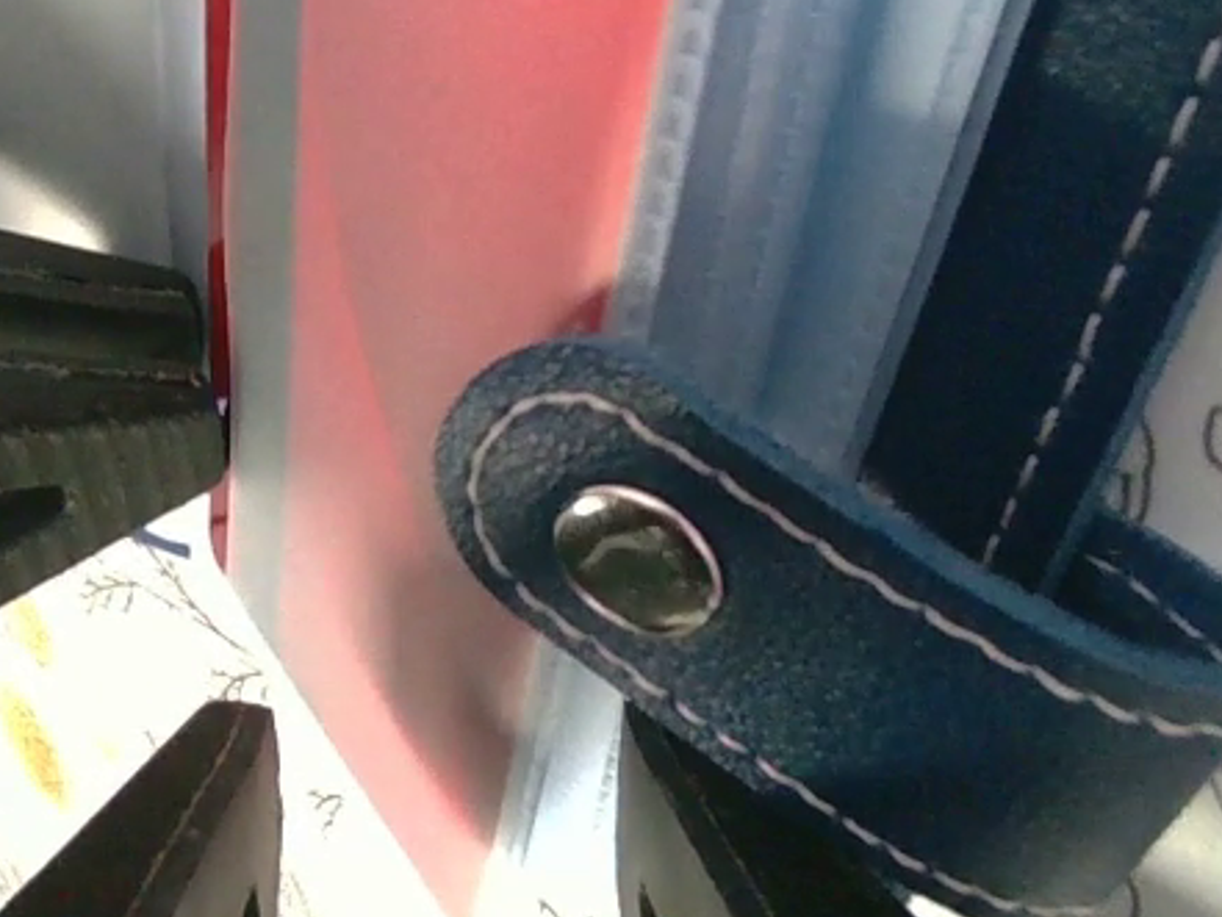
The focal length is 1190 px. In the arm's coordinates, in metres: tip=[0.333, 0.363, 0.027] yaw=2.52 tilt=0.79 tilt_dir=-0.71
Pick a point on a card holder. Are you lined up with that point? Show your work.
Card holder: pixel (968, 671)
Where the gripper would land, going straight down: (481, 748)
Error right in the image ~ 0.038 m
Error up in the image ~ 0.030 m
Image right, in the arm's axes = (cos(yaw), sin(yaw)) = (cos(2.52), sin(2.52)) = (-0.813, 0.582)
Image up, in the arm's axes = (-sin(yaw), cos(yaw)) = (-0.582, -0.813)
Move = error right * image right + error up * image up = 0.038 * (-0.813, 0.582) + 0.030 * (-0.582, -0.813) = (-0.048, -0.002) m
Goal = tip + move = (0.333, 0.363) + (-0.048, -0.002) = (0.285, 0.361) m
Length of the move = sqrt((-0.048)**2 + (-0.002)**2) = 0.048 m
Lined up (within 0.02 m)? 0.048 >= 0.02, so no
